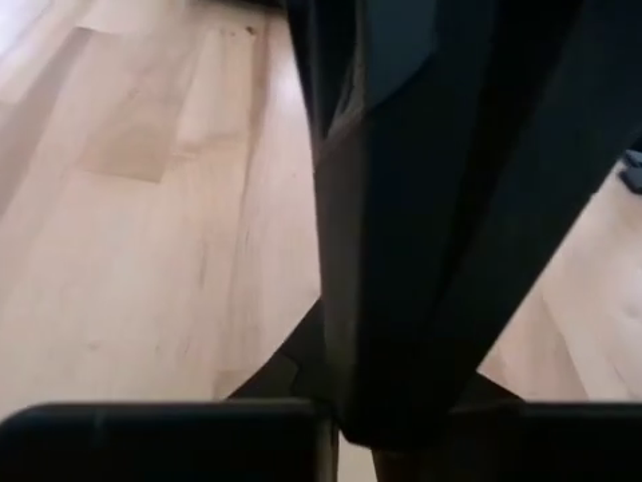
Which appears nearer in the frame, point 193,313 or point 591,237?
point 193,313

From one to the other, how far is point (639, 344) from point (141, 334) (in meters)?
0.273

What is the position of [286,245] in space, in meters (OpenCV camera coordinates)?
(-0.019, 0.003, 0.234)

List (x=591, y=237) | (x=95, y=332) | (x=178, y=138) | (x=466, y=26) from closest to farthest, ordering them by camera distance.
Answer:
(x=466, y=26), (x=95, y=332), (x=178, y=138), (x=591, y=237)

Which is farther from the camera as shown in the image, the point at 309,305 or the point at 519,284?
the point at 309,305

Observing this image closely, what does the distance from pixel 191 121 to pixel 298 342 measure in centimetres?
23.8

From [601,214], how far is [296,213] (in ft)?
0.795

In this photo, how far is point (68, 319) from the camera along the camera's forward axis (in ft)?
0.581

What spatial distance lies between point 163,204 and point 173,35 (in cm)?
18.9

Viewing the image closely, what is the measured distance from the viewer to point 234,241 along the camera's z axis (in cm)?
22.6

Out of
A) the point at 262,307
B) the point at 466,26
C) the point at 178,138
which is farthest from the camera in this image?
the point at 178,138

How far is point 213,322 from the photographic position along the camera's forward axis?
0.194m

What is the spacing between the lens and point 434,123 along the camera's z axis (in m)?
0.042

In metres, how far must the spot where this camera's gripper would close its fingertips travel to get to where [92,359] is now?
0.118

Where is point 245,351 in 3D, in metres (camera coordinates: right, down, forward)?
(-0.033, 0.048, 0.188)

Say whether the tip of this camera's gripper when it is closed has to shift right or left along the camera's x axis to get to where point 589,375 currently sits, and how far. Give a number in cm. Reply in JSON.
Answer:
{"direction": "right", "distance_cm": 13.4}

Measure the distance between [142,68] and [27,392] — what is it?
23.4cm

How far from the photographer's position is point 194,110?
0.289 meters

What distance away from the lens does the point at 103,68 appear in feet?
0.967

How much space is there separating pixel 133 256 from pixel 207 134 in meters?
0.106

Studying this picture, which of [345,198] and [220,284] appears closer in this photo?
[345,198]

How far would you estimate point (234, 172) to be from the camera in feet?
0.853

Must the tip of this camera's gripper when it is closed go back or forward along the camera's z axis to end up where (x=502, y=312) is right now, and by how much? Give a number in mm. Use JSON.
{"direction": "back", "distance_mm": 61}

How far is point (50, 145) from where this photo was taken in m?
0.237

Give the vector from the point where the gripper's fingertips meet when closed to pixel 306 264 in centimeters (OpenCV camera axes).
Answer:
(-1.5, -0.8, 11.9)

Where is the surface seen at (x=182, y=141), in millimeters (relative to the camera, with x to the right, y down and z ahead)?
(-86, -62, 266)

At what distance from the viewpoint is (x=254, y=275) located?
0.216m
